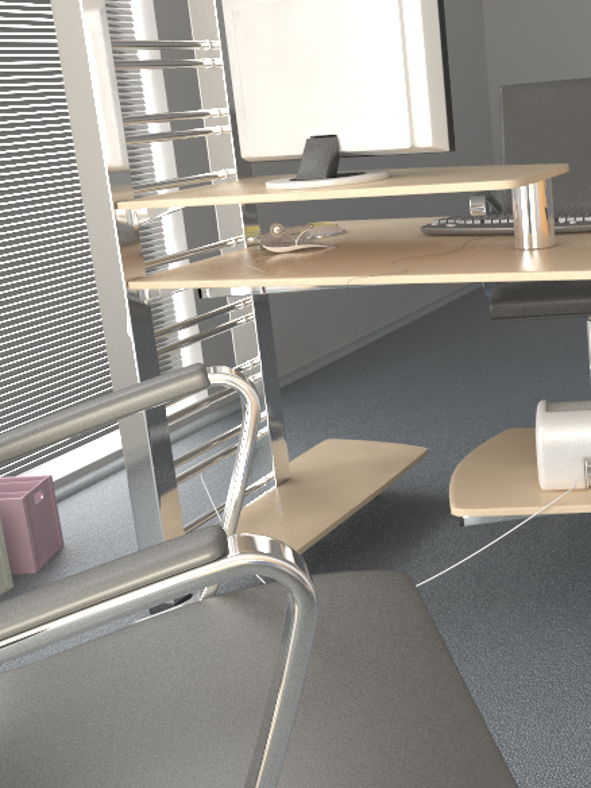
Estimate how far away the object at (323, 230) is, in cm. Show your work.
Edge pixels: (300, 233), (346, 230)
Real size ≈ 11.4 cm
Apparent size = sqrt((346 - 300)^2 + (233 - 230)^2) = 46 px
Focal length ≈ 1200 px
Depth = focal length * real size / apparent size = 1200 * 11.4 / 46 = 297.4 cm
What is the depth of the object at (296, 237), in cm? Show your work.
Edge pixels: (258, 236), (345, 234)
Real size ≈ 19.1 cm
Apparent size = sqrt((345 - 258)^2 + (236 - 234)^2) = 87 px
Depth = focal length * real size / apparent size = 1200 * 19.1 / 87 = 263.4 cm
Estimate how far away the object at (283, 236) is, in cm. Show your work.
Edge pixels: (258, 245), (315, 245)
Real size ≈ 13.2 cm
Apparent size = 315 - 258 = 57 px
Depth = focal length * real size / apparent size = 1200 * 13.2 / 57 = 277.9 cm
